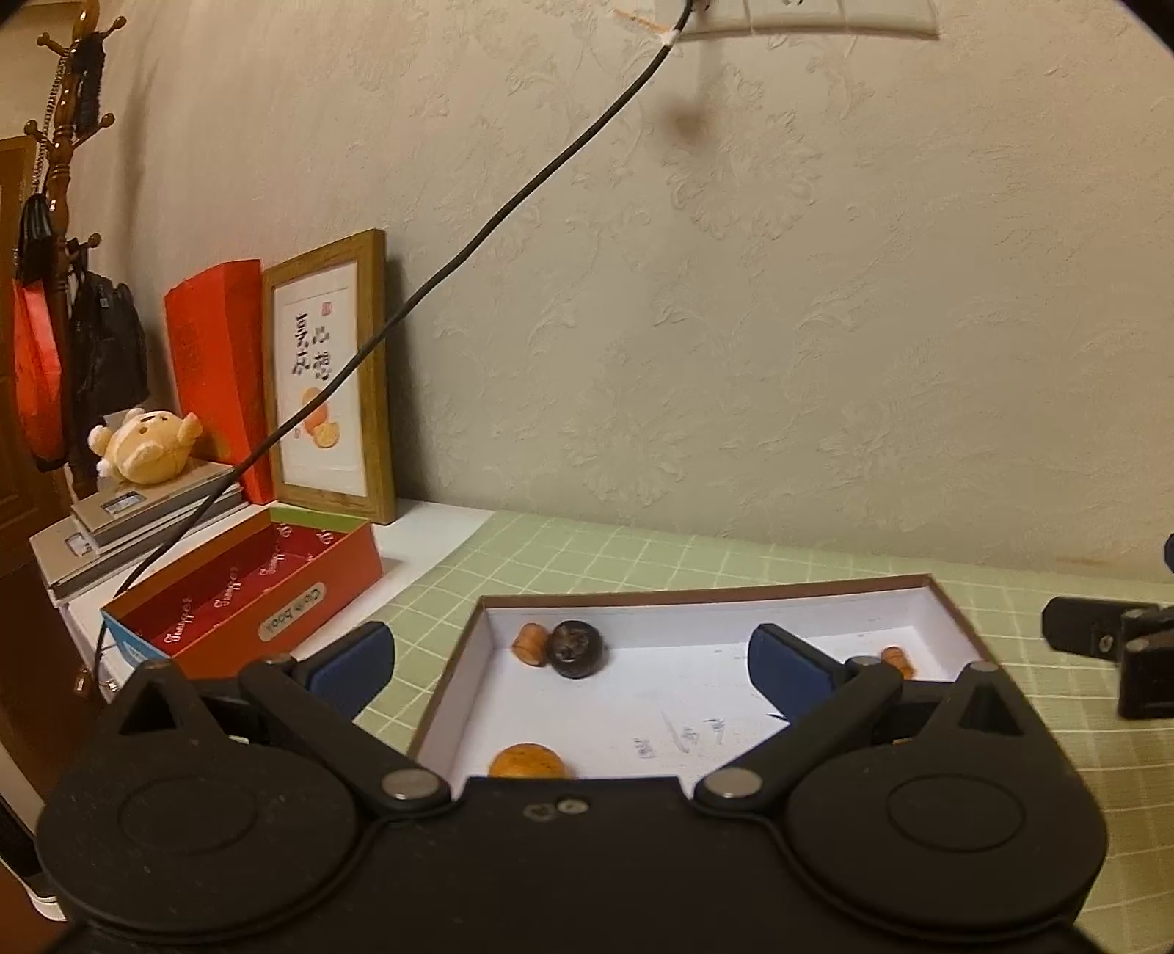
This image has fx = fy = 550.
gripper opening for the dark round fruit at (577, 643) = 38 mm
the tall red box at (213, 310) camera distance = 633 mm
estimated depth of the dark round fruit at (577, 643) = 346 mm
the patterned wallpaper at (845, 293) range from camera = 405 mm
direct distance the tall red box at (213, 310)–the patterned wallpaper at (845, 293) = 797 mm
